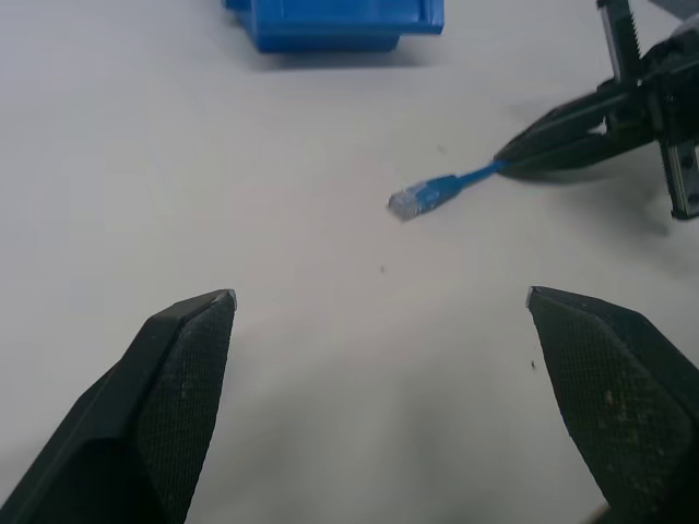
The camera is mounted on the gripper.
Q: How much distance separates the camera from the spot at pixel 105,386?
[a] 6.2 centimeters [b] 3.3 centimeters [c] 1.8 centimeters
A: [a] 6.2 centimeters
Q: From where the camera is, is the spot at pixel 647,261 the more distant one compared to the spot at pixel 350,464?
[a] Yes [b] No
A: [a] Yes
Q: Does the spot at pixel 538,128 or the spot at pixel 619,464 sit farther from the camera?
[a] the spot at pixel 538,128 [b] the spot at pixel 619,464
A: [a] the spot at pixel 538,128
